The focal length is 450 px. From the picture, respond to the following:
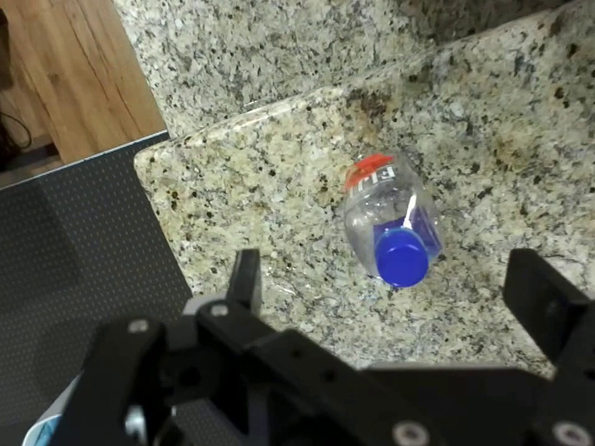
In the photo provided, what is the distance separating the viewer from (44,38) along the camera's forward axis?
4.402ft

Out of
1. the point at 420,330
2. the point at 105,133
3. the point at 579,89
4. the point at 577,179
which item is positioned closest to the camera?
the point at 579,89

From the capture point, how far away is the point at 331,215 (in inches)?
17.55

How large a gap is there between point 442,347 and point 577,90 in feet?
0.915

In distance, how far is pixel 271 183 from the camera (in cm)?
44.1

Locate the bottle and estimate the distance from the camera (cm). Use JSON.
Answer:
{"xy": [383, 204], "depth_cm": 29.7}

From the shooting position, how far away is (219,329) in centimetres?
10.7

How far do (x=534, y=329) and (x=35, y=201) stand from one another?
1.679 m

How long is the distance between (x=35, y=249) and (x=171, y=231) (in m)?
1.363

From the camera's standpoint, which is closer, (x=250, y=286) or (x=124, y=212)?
(x=250, y=286)

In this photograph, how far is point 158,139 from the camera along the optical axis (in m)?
1.407

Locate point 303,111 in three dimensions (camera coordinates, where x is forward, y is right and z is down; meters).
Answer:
(0.414, 0.005, -0.102)

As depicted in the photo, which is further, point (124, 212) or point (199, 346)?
point (124, 212)

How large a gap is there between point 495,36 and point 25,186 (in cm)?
155.1

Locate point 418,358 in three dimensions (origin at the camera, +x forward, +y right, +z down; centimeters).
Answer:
(49.3, 13.1, 14.8)

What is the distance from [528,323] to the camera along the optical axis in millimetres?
144

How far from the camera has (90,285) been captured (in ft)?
5.303

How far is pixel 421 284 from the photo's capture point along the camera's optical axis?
0.462m
